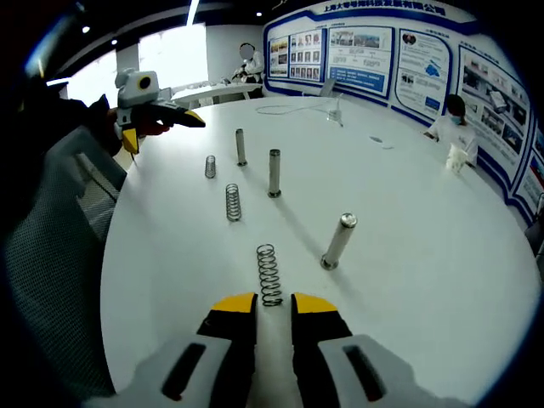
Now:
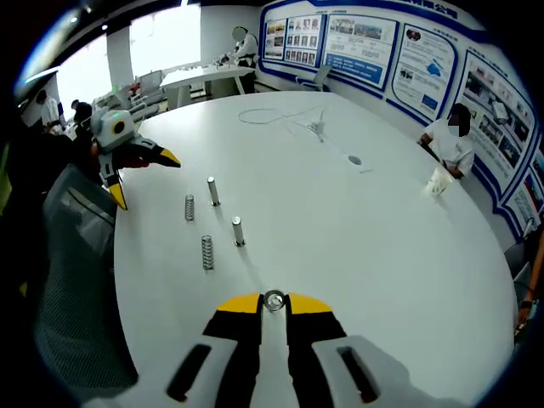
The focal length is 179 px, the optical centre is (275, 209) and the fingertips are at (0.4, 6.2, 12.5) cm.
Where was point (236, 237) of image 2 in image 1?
[269, 189]
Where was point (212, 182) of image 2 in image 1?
[241, 132]
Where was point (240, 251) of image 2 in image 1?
[274, 201]
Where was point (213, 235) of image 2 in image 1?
[239, 189]
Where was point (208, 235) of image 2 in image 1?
[233, 188]
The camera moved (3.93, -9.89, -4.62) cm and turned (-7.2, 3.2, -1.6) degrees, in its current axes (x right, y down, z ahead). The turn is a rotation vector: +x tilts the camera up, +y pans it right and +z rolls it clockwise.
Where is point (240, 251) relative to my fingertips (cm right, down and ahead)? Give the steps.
In image 1: (274, 201)
Lens distortion: small
Without the rotation = (274, 201) rotated by (7.2, -3.2, 1.6) degrees = (264, 178)
Parallax in y = 178 - 251 = -73 px
Pixels from centre = 178 - 209 = -31 px
Depth = (focal length · move down - pixels from centre · move ahead) / parallax = (179 · (-9.89) - (-31) · (-4.62)) / (-73) = (-1770.31 - 143.22) / (-73) = -1913.53 / (-73) = 26.2 cm
Right of the camera ≈ -5.3 cm
Down from the camera ≈ 6.3 cm
Offset = (right, down, depth) - fingertips = (-5.3, 6.3, 26.2) - (0.4, 6.2, 12.5) = (-5.7, 0.1, 13.7) cm
Would closing now pinch that exact spot? no
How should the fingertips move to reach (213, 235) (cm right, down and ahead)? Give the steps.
In image 1: (239, 189)
Lens distortion: small
Without the rotation = (239, 189) rotated by (7.2, -3.2, 1.6) degrees = (228, 164)
Parallax in y = 164 - 235 = -71 px
Pixels from centre = 164 - 209 = -45 px
Depth = (focal length · move down - pixels from centre · move ahead) / parallax = (179 · (-9.89) - (-45) · (-4.62)) / (-71) = (-1770.31 - 207.9) / (-71) = -1978.21 / (-71) = 27.9 cm
Right of the camera ≈ -10.0 cm
Down from the camera ≈ 4.1 cm
Offset = (right, down, depth) - fingertips = (-10.0, 4.1, 27.9) - (0.4, 6.2, 12.5) = (-10.4, -2.1, 15.4) cm
Would closing now pinch that exact spot? no
